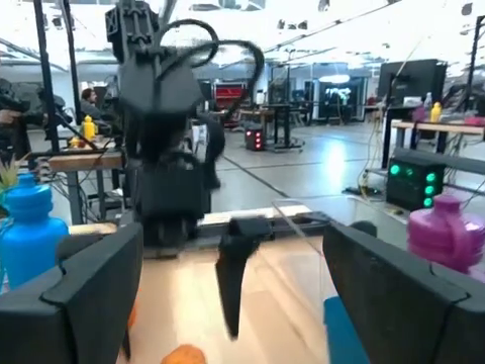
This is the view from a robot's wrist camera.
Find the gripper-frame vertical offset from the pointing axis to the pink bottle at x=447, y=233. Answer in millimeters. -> 54 mm down
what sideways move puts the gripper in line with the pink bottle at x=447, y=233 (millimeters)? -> 150 mm to the right
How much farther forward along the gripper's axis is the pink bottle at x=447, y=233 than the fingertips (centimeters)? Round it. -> 10 cm
